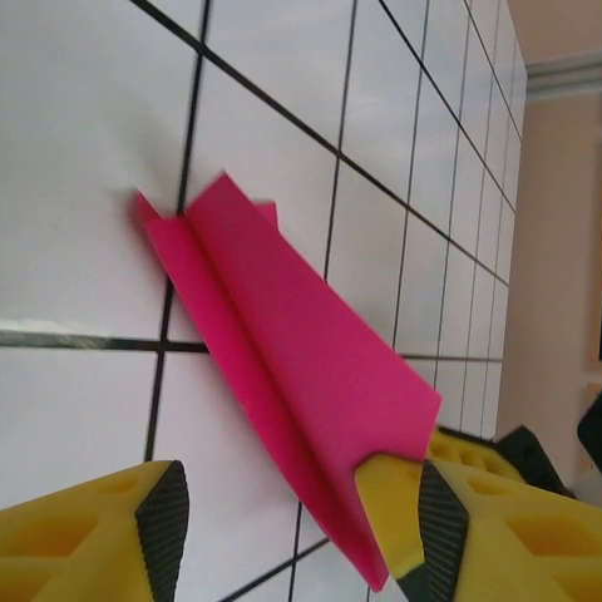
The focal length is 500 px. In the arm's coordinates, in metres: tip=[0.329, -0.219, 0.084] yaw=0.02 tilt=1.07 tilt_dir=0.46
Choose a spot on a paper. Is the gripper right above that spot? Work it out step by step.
Paper: pixel (299, 364)
Spot straight below the gripper: (65, 420)
Offset right in the picture ~ 0.065 m
Offset up in the picture ~ 0.008 m
Picture right, in the arm's axes = (cos(yaw), sin(yaw)) = (cos(0.02), sin(0.02)) = (1.000, 0.020)
Picture up, in the arm's axes = (-sin(yaw), cos(yaw)) = (-0.020, 1.000)
Move = offset right * picture right + offset up * picture up = 0.065 * (1.000, 0.020) + 0.008 * (-0.020, 1.000) = (0.065, 0.009) m
Target = tip + move = (0.329, -0.219) + (0.065, 0.009) = (0.394, -0.210) m
Distance to move = sqrt(0.065**2 + 0.009**2) = 0.066 m
Lined up (within 0.02 m)? 0.066 >= 0.02, so no
